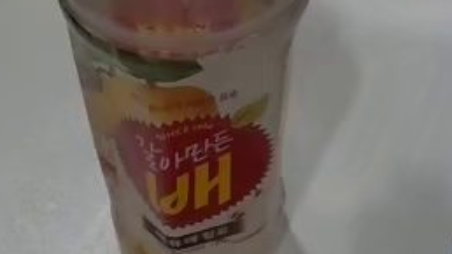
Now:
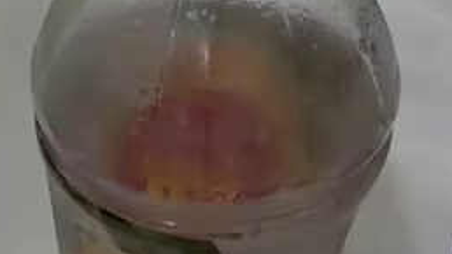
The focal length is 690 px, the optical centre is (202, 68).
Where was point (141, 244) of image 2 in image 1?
[147, 69]
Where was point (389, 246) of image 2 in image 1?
[340, 74]
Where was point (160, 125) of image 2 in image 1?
out of view
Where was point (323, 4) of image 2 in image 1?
out of view
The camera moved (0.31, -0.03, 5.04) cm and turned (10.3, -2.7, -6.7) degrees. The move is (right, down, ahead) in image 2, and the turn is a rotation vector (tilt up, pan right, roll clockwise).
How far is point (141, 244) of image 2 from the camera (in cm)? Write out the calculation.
Match in image 1: (147, 69)
Lens distortion: small
With the camera's turn undone = (147, 69) rotated by (-10.3, 2.7, 6.7) degrees = (172, 189)
Shift in y = 189 − 244 = -55 px
Pixels from centre = 189 − 68 = 121 px
Depth = (focal length × move down − pixels from centre × move ahead) ÷ shift = (690 × (-0.03) − 121 × 5.04) ÷ (-55) = (-20.7 − 609.84) ÷ (-55) = -630.54 ÷ (-55) = 11.5 cm
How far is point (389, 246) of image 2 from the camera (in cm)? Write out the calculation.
Match in image 1: (340, 74)
Lens distortion: small
With the camera's turn undone = (340, 74) rotated by (-10.3, 2.7, 6.7) degrees = (368, 219)
Shift in y = 219 − 246 = -27 px
Pixels from centre = 219 − 68 = 151 px
Depth = (focal length × move down − pixels from centre × move ahead) ÷ shift = (690 × (-0.03) − 151 × 5.04) ÷ (-27) = (-20.7 − 761.04) ÷ (-27) = -781.74 ÷ (-27) = 29.0 cm
